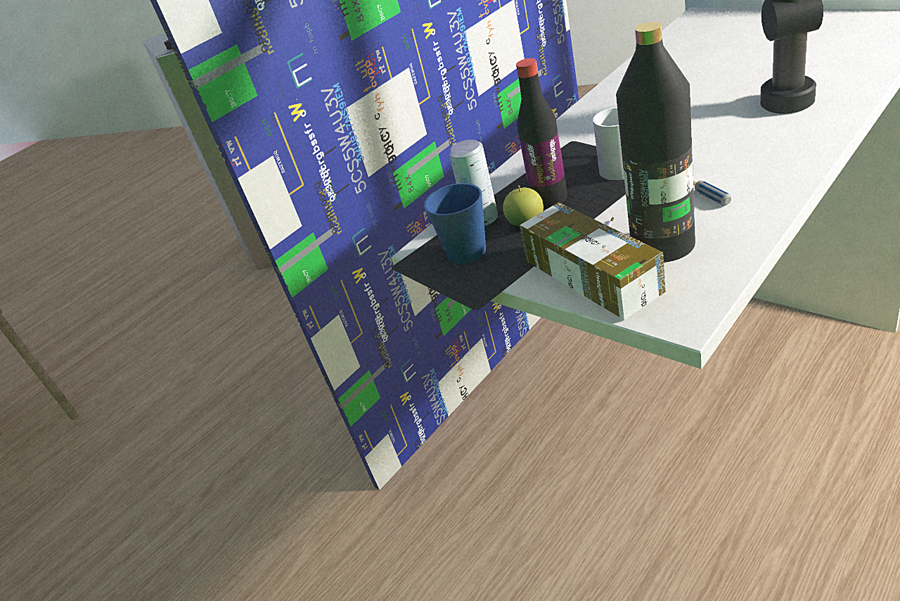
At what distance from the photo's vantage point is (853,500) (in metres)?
1.576

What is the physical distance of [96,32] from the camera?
411.5cm

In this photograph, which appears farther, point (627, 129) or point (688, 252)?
point (688, 252)

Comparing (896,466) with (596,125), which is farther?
(896,466)

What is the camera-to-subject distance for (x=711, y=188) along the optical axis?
110.3 centimetres

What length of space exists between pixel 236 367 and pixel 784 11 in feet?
6.178

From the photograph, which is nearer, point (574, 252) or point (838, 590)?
point (574, 252)

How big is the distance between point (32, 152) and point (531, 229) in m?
4.575

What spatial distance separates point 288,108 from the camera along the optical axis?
1394mm

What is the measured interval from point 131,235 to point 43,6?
1.703 metres

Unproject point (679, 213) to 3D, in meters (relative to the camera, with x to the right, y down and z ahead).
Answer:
(0.302, -0.114, 0.976)

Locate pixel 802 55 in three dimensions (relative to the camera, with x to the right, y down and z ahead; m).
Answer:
(0.575, -0.399, 1.212)

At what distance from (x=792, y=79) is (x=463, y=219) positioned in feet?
2.055

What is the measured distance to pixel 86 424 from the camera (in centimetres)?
237.9

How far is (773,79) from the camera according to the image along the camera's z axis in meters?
1.258

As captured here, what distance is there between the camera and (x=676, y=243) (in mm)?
1002

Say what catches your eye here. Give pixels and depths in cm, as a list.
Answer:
- cup (460, 225): 107.5 cm
- can (474, 174): 113.3 cm

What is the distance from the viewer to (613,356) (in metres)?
2.075
